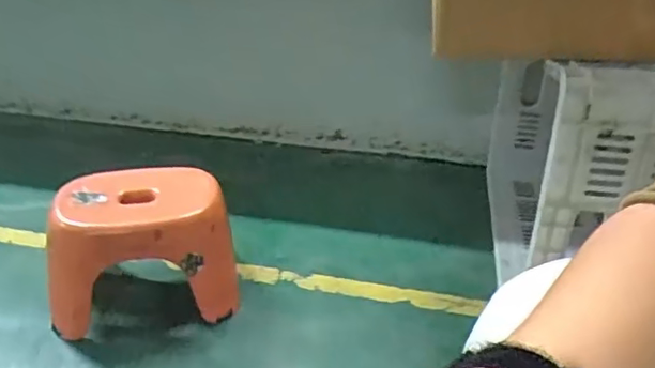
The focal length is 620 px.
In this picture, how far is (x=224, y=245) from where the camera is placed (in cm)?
99.4

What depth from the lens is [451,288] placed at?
1.137 metres

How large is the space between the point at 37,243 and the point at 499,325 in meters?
1.102

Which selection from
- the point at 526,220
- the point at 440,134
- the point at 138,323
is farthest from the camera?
the point at 440,134

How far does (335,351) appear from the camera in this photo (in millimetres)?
959

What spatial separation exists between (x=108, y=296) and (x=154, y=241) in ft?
0.651

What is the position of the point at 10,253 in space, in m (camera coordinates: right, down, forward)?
(-0.636, 0.138, 1.245)

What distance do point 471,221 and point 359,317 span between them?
70.5 centimetres

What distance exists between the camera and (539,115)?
1.504 m

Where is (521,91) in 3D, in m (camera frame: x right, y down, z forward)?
(0.461, -0.220, 1.475)

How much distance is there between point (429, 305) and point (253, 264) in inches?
13.46

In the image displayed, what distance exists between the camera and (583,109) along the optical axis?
777 mm

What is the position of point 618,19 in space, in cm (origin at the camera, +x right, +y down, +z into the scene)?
(46.0, -26.0, 98.2)

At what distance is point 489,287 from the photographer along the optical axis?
113.6 cm

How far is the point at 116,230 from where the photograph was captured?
0.962m

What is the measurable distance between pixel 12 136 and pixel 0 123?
0.167 feet

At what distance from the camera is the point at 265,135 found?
1.669m

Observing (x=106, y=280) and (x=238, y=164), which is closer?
(x=106, y=280)

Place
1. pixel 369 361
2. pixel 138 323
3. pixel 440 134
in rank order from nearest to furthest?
pixel 369 361, pixel 138 323, pixel 440 134

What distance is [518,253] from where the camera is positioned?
1179 millimetres

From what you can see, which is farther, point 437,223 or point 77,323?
point 437,223

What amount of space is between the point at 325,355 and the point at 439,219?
789 millimetres
